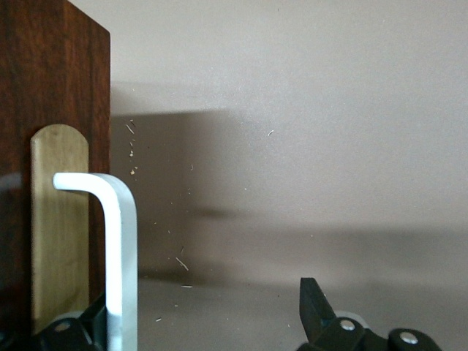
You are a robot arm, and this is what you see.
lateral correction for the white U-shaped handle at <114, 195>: left 4 centimetres
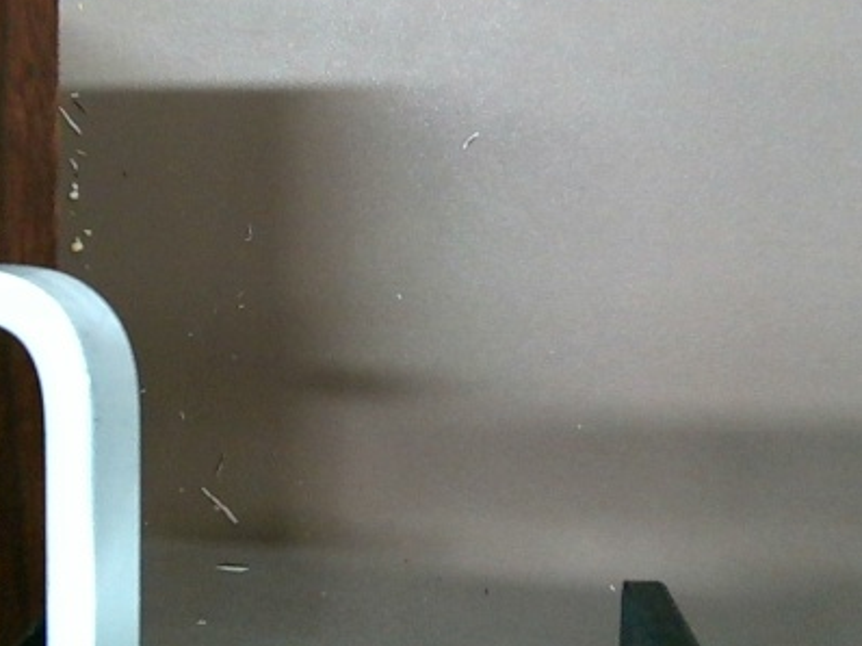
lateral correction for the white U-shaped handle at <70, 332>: left 4 centimetres
